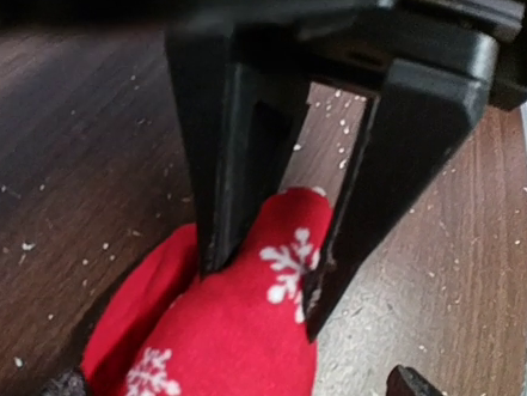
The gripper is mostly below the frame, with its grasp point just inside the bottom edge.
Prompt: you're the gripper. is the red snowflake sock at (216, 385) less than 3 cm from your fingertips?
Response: yes

